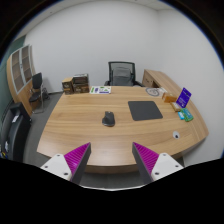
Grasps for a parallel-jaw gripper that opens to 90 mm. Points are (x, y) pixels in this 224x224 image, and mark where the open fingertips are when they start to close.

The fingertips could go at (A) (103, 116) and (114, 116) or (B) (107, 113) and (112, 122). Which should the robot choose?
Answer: A

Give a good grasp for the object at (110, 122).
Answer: [[103, 116], [116, 120]]

